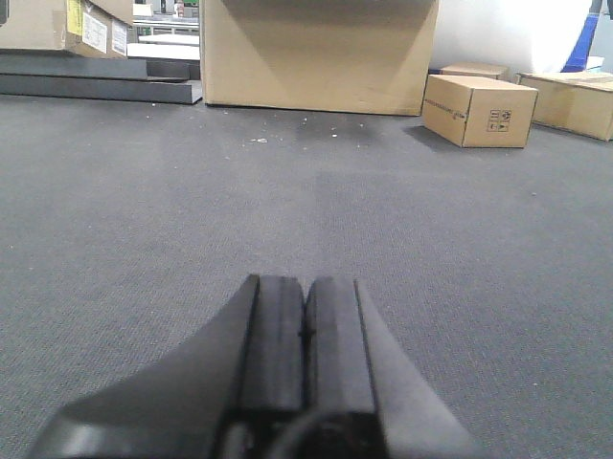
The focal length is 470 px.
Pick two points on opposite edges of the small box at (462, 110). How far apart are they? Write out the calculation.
Real size ≈ 19.6 cm
Edge pixels: (422, 103), (531, 122)
Size in pixels = √((531 - 422)² + (122 - 103)²) = 111 px
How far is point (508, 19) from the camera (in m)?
1.006
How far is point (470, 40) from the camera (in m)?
1.058
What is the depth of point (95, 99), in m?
0.950
